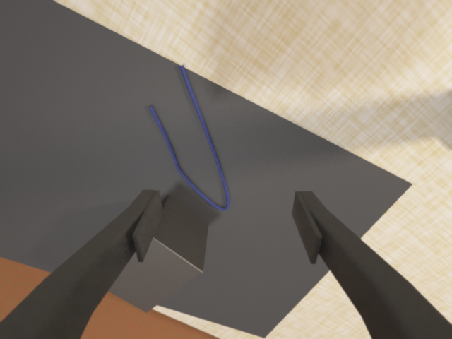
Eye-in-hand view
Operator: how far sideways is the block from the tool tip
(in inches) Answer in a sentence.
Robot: The arm's lateral step to align the jaws with the block is 2.2 inches left.
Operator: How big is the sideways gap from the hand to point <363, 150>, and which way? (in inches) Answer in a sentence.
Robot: Centering the tool tip on point <363, 150> calls for a sideways translation of 5.5 inches right.
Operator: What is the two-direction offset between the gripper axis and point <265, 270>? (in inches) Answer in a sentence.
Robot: Aiming the tool tip at point <265, 270> without moving forward requires 2.0 inches right and 7.6 inches down.
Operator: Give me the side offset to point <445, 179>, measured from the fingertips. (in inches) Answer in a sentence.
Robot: I need to move sideways to line up with point <445, 179>, and the move is 9.4 inches right.
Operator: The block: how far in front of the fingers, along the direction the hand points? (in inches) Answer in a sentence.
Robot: The fingertips would draw level with the block after a forward move of 2.1 inches.
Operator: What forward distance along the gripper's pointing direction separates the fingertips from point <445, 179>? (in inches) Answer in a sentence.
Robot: Projected onto the approach axis, the distance from the fingertips to point <445, 179> comes to 4.9 inches.
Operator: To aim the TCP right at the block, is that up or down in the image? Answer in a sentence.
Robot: For pointing at the block, the required shift in the wrist image is down.
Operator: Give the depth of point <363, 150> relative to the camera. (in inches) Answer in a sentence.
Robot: From where the picture was taken, point <363, 150> is about 9.7 inches away.
